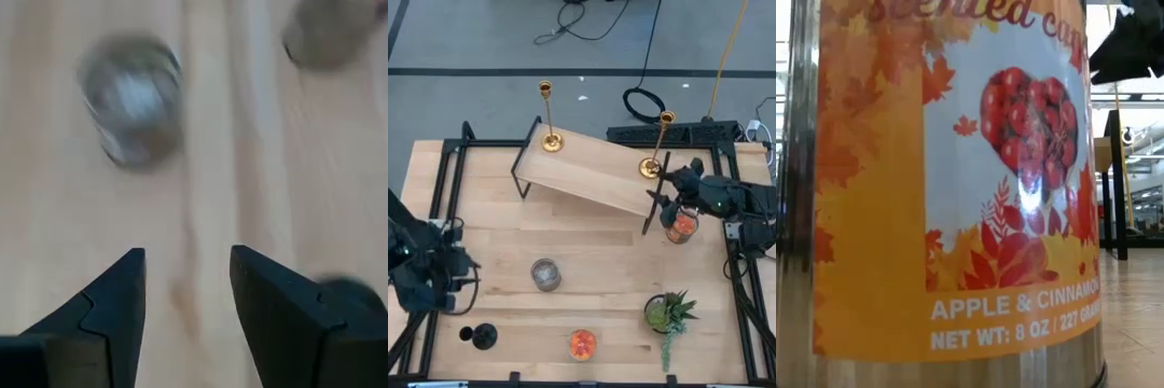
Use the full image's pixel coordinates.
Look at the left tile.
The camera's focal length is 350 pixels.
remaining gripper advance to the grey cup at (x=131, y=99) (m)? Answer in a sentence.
To be level with the grey cup at (x=131, y=99), the gripper must still advance 0.162 meters.

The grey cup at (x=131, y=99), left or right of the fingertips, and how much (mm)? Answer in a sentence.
I need to move sideways to line up with the grey cup at (x=131, y=99), and the move is 26 millimeters left.

